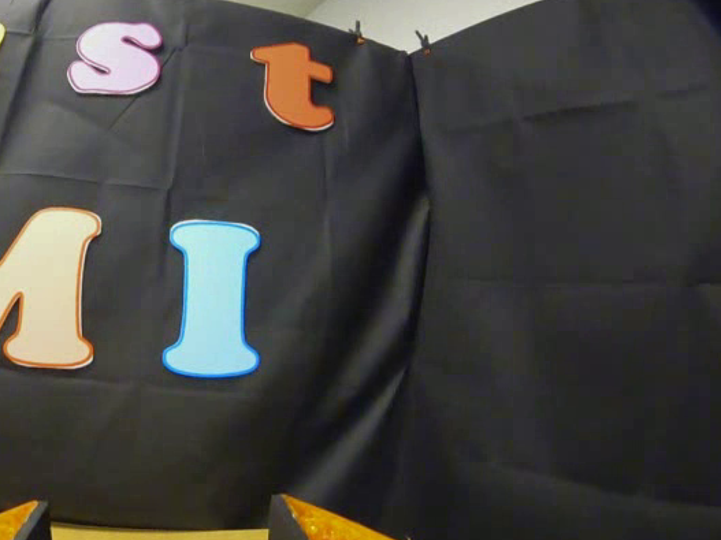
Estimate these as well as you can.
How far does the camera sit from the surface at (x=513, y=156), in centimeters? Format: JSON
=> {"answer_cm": 24.4}
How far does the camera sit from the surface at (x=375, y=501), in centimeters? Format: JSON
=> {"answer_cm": 24.5}
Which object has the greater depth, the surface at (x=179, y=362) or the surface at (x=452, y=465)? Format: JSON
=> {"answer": "surface at (x=452, y=465)"}
